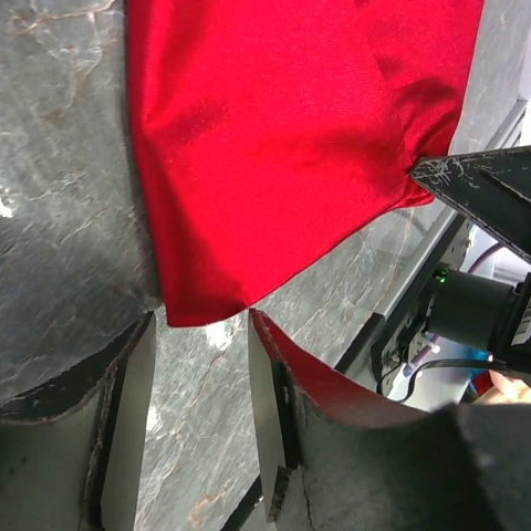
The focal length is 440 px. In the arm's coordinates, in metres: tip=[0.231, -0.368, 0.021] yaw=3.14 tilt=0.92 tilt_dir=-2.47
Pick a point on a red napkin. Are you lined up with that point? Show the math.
Red napkin: at (284, 116)
Spot straight below the gripper: (182, 313)
Gap right in the picture ≈ 0.059 m
Gap up in the picture ≈ 0.065 m
Picture right, in the arm's axes = (cos(yaw), sin(yaw)) = (cos(3.14), sin(3.14)) = (-1.000, 0.002)
Picture up, in the arm's axes = (-sin(yaw), cos(yaw)) = (-0.002, -1.000)
Move = gap right · picture right + gap up · picture up = 0.059 · (-1.000, 0.002) + 0.065 · (-0.002, -1.000) = (-0.059, -0.065) m
Target = tip + move = (0.231, -0.368) + (-0.059, -0.065) = (0.172, -0.433) m
Length of the move = √((-0.059)² + (-0.065)²) = 0.088 m
Lined up (within 0.02 m)? 0.088 ≥ 0.02, so no
